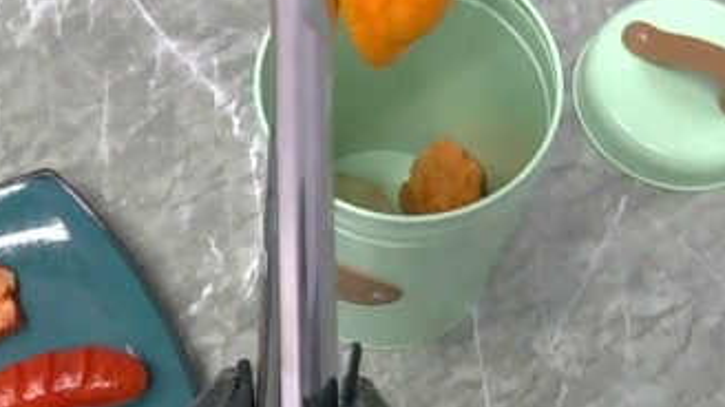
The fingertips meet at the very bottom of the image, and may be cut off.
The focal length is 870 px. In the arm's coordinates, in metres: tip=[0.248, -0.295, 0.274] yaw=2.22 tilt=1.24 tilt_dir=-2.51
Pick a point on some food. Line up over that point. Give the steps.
Food: pixel (56, 383)
Where the gripper would land: (300, 391)
Gap right in the image ~ -0.107 m
Gap up in the image ~ 0.056 m
Image right, in the arm's axes = (cos(yaw), sin(yaw)) = (cos(2.22), sin(2.22)) = (-0.605, 0.797)
Image up, in the arm's axes = (-sin(yaw), cos(yaw)) = (-0.797, -0.605)
Move = gap right * image right + gap up * image up = -0.107 * (-0.605, 0.797) + 0.056 * (-0.797, -0.605) = (0.020, -0.119) m
Goal = tip + move = (0.248, -0.295) + (0.020, -0.119) = (0.268, -0.414) m
Distance to move = sqrt(0.020**2 + (-0.119)**2) = 0.121 m
Lined up before moving (within 0.02 m)? 0.121 >= 0.02, so no
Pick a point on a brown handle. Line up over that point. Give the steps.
Brown handle: pixel (655, 45)
Where the gripper would land: (300, 391)
Gap right in the image ~ 0.175 m
Gap up in the image ~ 0.237 m
Image right, in the arm's axes = (cos(yaw), sin(yaw)) = (cos(2.22), sin(2.22)) = (-0.605, 0.797)
Image up, in the arm's axes = (-sin(yaw), cos(yaw)) = (-0.797, -0.605)
Move = gap right * image right + gap up * image up = 0.175 * (-0.605, 0.797) + 0.237 * (-0.797, -0.605) = (-0.295, -0.004) m
Goal = tip + move = (0.248, -0.295) + (-0.295, -0.004) = (-0.047, -0.299) m
Distance to move = sqrt((-0.295)**2 + (-0.004)**2) = 0.295 m
Lined up before moving (within 0.02 m)? 0.295 >= 0.02, so no
